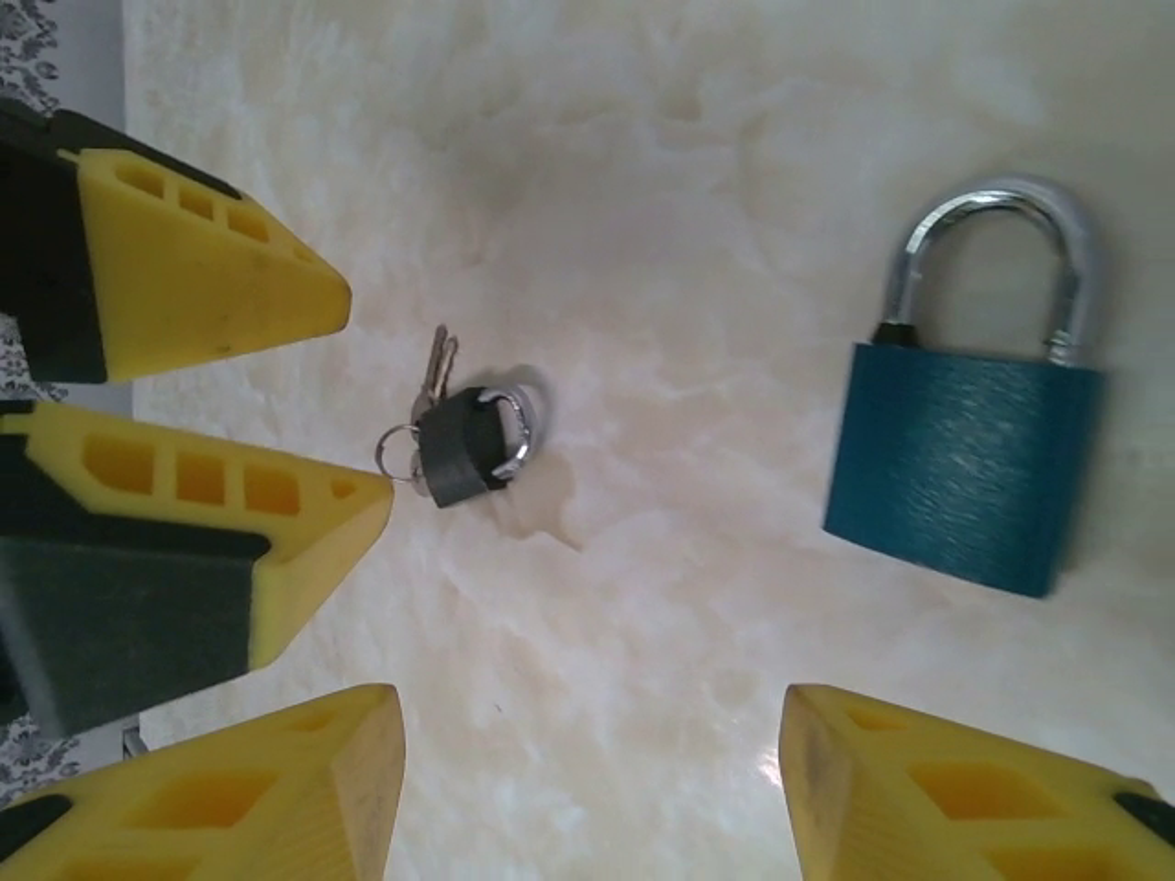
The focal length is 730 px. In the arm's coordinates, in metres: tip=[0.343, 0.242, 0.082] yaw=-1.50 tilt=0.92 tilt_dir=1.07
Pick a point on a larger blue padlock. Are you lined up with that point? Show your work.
Larger blue padlock: at (964, 459)
Going straight down, the gripper lands at: (855, 627)
Gap right in the image ≈ 0.025 m
Gap up in the image ≈ 0.032 m
Image right, in the arm's axes = (cos(yaw), sin(yaw)) = (cos(-1.50), sin(-1.50)) = (0.071, -0.997)
Image up, in the arm's axes = (-sin(yaw), cos(yaw)) = (0.997, 0.071)
Move = gap right * image right + gap up * image up = 0.025 * (0.071, -0.997) + 0.032 * (0.997, 0.071) = (0.034, -0.023) m
Goal = tip + move = (0.343, 0.242) + (0.034, -0.023) = (0.377, 0.219) m
Distance to move = sqrt(0.034^2 + (-0.023)^2) = 0.041 m
Lined up (within 0.02 m)? 0.041 >= 0.02, so no
